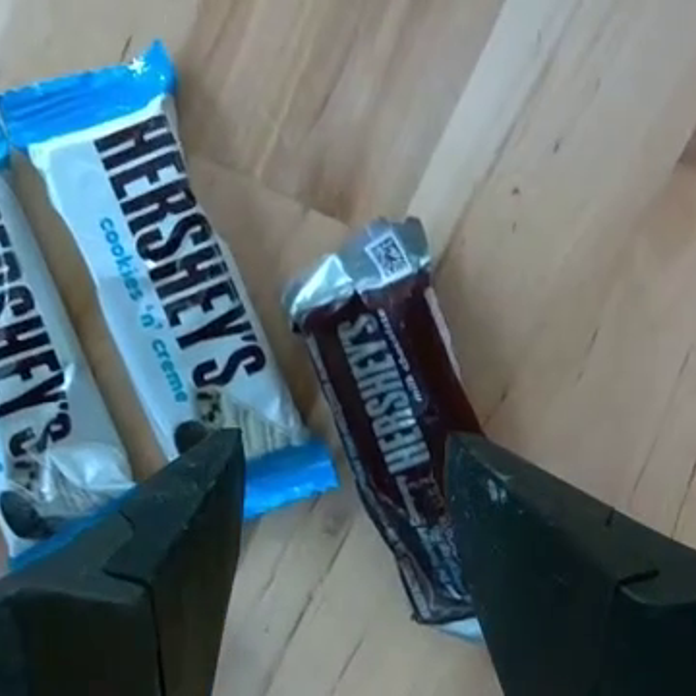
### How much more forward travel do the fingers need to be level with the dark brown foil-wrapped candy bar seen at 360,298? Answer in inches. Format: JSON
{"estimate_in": 0.7}

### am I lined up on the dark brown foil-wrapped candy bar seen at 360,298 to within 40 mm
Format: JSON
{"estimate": true}

